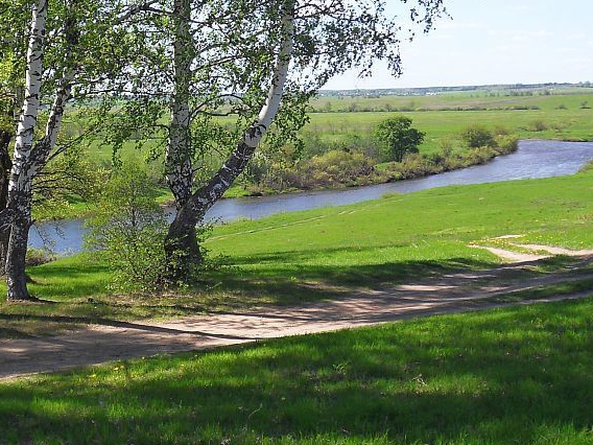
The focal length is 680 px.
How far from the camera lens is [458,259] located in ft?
80.6

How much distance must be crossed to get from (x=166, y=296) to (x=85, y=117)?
4953 mm

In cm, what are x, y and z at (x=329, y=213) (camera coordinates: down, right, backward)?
(-87, 251, -5821)

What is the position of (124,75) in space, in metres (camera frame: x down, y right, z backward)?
(-3.38, -3.95, -15.00)

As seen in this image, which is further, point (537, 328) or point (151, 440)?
point (537, 328)

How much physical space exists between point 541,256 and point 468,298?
10079 mm

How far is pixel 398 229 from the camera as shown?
158 feet

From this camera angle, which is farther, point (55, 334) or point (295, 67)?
point (295, 67)

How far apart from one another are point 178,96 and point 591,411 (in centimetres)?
1120

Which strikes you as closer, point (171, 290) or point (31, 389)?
point (31, 389)

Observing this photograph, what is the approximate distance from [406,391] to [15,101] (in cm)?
1368

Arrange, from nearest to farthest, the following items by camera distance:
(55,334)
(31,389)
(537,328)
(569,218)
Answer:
(31,389)
(537,328)
(55,334)
(569,218)

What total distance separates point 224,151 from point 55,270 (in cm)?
1138

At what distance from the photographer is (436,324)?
1123 centimetres

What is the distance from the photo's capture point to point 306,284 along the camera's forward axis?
18.4 meters

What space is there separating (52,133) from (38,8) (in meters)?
2.97

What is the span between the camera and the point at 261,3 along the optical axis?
1502cm

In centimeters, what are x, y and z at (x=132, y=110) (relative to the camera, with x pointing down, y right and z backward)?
(-268, -392, -1566)

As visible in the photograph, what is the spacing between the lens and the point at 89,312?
14469 millimetres

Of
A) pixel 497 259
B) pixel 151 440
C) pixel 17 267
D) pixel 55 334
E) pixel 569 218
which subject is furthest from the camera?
pixel 569 218

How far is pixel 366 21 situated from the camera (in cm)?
1619

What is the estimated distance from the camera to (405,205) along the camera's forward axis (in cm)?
6002

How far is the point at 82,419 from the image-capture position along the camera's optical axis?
6.74 metres
